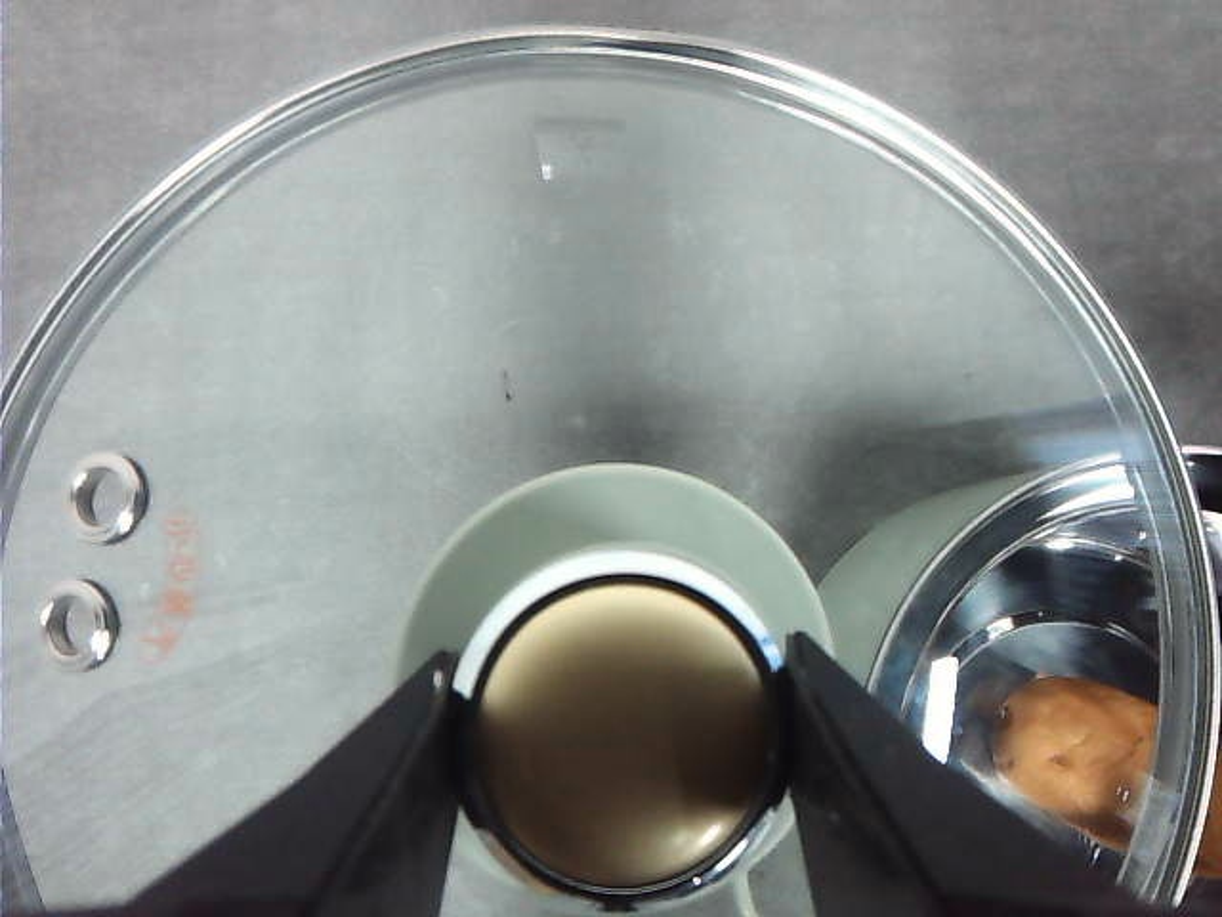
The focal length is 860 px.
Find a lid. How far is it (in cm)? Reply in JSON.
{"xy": [493, 262], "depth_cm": 44.7}
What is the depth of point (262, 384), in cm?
43.0
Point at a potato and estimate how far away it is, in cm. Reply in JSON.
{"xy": [1075, 736], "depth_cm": 32.1}
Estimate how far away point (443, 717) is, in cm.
10.6
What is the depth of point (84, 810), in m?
0.388
